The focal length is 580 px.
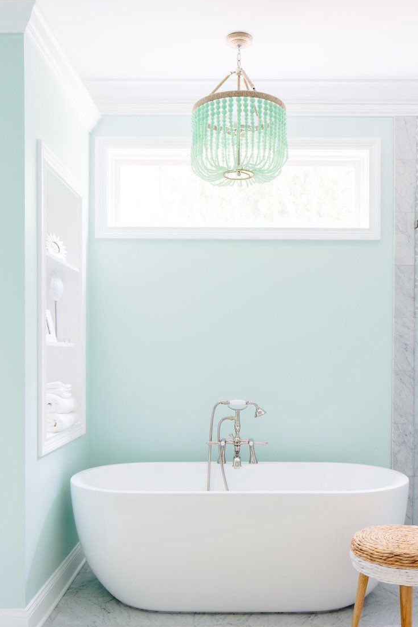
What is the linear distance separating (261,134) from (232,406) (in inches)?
54.6

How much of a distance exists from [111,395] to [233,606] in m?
1.40

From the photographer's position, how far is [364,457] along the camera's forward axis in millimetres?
3263

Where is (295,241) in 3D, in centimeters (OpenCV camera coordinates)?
(50, -41, 336)

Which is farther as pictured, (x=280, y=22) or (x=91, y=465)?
(x=91, y=465)

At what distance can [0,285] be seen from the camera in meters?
2.33

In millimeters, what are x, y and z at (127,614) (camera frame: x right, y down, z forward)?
(-360, 1319, 2478)

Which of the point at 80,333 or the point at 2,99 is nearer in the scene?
the point at 2,99

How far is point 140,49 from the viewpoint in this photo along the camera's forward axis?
9.87 ft

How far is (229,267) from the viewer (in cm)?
337

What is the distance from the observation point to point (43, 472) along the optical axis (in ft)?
8.26

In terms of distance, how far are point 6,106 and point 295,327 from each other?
1.83m

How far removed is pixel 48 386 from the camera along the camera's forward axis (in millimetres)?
2934

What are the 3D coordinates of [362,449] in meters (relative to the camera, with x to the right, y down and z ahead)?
(0.89, 0.78, 3.27)

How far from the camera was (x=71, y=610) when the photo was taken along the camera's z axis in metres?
2.52

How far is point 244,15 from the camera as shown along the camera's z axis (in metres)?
2.67

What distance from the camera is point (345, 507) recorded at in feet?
7.74

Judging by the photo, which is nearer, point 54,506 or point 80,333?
point 54,506

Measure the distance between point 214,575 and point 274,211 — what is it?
6.79 feet

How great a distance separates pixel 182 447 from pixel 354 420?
39.8 inches

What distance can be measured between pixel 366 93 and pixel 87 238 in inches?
70.2
